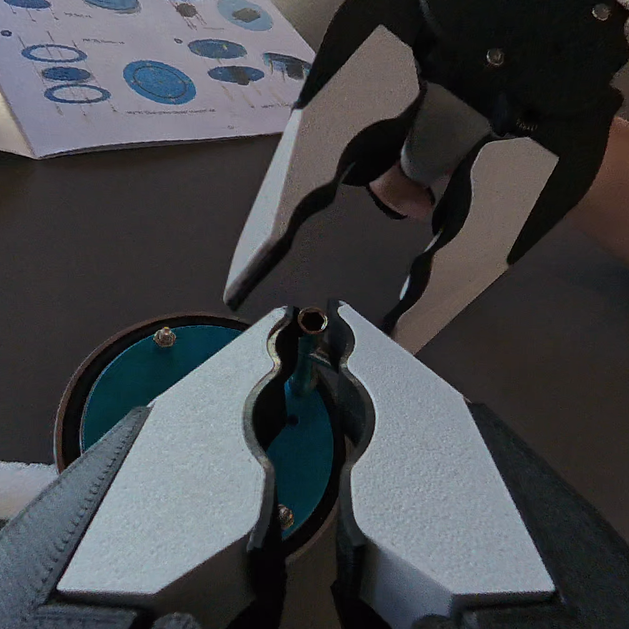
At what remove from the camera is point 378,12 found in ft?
0.56

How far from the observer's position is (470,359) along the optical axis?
25.3cm

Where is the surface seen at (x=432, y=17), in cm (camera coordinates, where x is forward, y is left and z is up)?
(16.9, -3.8, 9.4)

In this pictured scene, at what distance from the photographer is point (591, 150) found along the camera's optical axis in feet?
0.56

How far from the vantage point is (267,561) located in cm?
7.3

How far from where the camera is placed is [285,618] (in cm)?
15.6

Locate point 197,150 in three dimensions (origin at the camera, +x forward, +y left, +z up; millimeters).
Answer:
(279, 63, 86)

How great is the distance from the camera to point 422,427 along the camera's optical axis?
0.09m

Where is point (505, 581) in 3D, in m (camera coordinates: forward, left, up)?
(0.062, -0.025, -0.035)

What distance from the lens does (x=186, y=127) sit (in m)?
0.28

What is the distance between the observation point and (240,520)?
7.1cm

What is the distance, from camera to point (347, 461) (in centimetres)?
17.6
